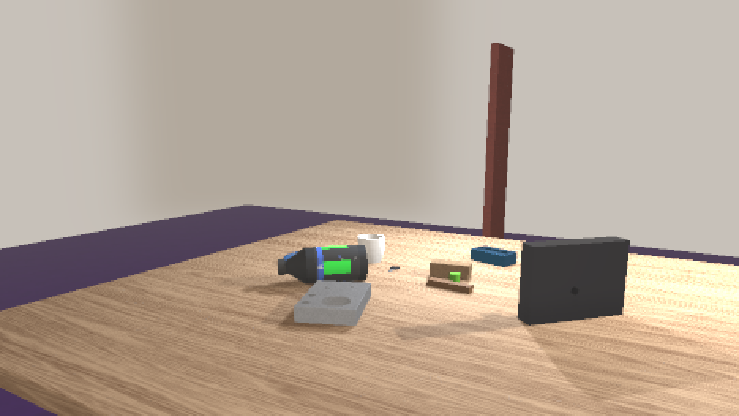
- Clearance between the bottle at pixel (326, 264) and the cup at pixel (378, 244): 8 cm
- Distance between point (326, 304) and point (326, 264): 14 cm
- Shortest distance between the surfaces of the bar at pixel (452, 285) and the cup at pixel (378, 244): 18 cm
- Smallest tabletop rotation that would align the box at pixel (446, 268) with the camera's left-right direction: 21 deg
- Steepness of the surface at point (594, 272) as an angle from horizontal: 90 deg
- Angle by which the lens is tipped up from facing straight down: 81 deg
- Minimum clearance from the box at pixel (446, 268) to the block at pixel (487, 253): 11 cm
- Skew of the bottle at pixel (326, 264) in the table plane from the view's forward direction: 77 deg
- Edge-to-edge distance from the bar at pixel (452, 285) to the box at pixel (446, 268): 5 cm
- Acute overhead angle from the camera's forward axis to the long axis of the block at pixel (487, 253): 43 deg
